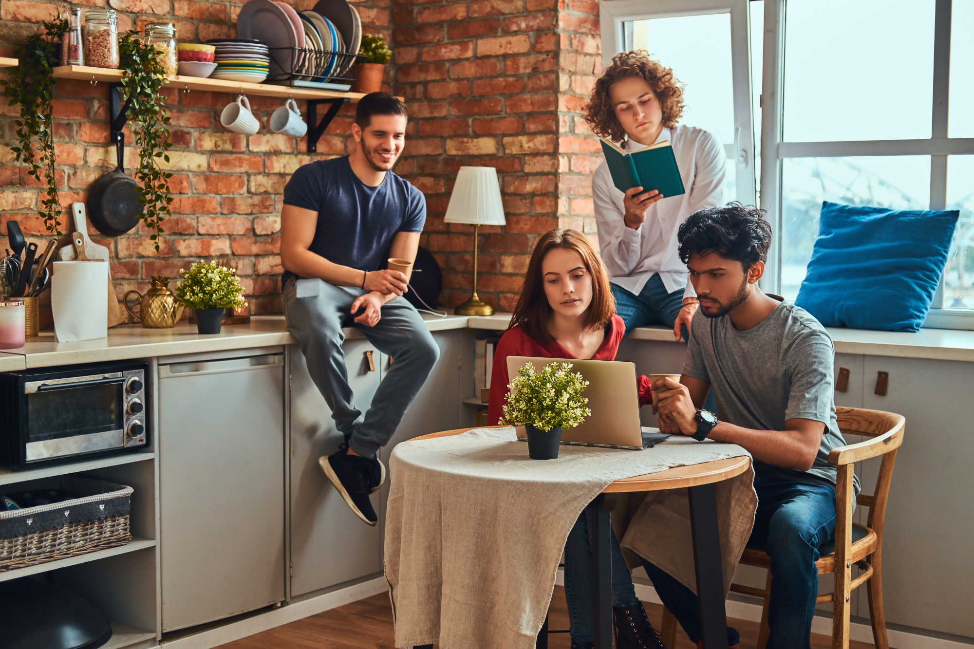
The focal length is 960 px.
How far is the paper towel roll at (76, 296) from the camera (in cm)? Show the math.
Edges: (79, 260), (79, 340)
Real size: about 22.0 cm
Size in the image = 340 - 260 = 80 px
Distance = focal length * real size / size in the image = 960 * 22.0 / 80 = 264.0 cm
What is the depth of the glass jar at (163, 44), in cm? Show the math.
Edges: (168, 22), (168, 74)
Real size: about 16.2 cm
Size in the image = 74 - 22 = 52 px
Distance = focal length * real size / size in the image = 960 * 16.2 / 52 = 299.1 cm
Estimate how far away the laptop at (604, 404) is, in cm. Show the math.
Edges: (508, 378), (637, 385)
Real size: about 27.6 cm
Size in the image = sqrt((637 - 508)^2 + (385 - 378)^2) = 129 px
Distance = focal length * real size / size in the image = 960 * 27.6 / 129 = 205.4 cm
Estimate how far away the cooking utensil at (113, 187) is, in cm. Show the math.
Edges: (123, 133), (110, 236)
Real size: about 33.1 cm
Size in the image = sqrt((123 - 110)^2 + (236 - 133)^2) = 104 px
Distance = focal length * real size / size in the image = 960 * 33.1 / 104 = 305.5 cm
